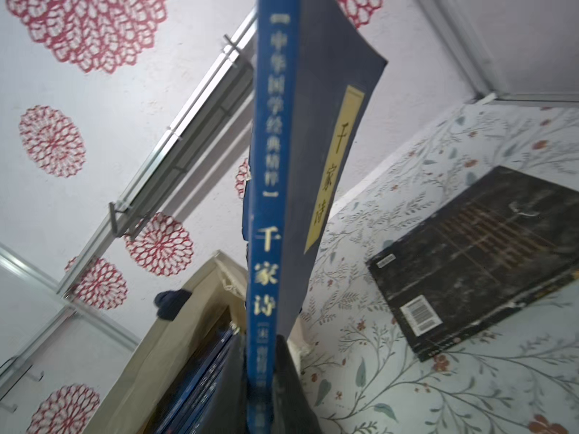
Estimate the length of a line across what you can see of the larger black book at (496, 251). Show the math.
Physical size ≈ 15.6 cm
Endpoints: (464, 190), (525, 305)
Size in the image = √((525 - 464)² + (305 - 190)²) = 130 px
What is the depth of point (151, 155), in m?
0.592
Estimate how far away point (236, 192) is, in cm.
65.6
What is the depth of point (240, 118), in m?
0.579
